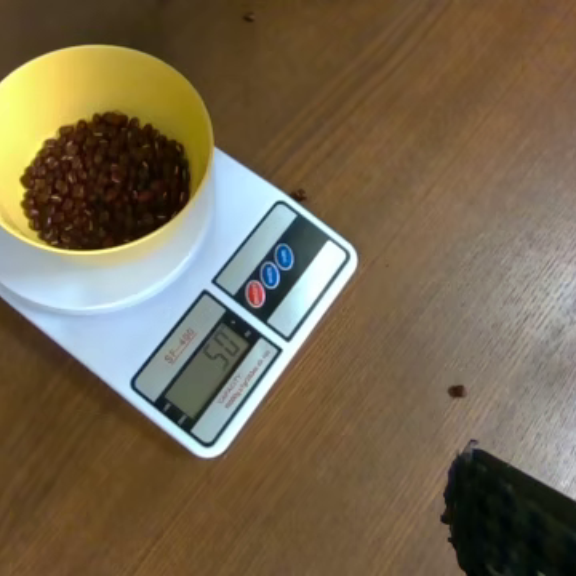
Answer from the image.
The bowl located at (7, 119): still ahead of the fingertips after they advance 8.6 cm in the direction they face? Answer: yes
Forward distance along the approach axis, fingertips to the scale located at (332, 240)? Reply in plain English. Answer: Measured along the approach axis, the fingertips are short of the scale located at (332, 240) by 0.223 m.
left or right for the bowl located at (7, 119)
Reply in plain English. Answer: The side of the gripper that the bowl located at (7, 119) is on is the left.
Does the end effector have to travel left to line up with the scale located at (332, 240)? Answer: no
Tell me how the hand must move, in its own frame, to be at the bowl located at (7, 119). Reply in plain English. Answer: Measured from the fingertips in the tool frame, the bowl located at (7, 119) lies 0.109 m to the left, 0.033 m up and 0.213 m forward.
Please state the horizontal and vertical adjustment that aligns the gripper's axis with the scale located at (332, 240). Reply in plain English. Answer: To line the gripper up with the scale located at (332, 240) in its own frame, it should move 0.071 m to the right and 0.039 m down.
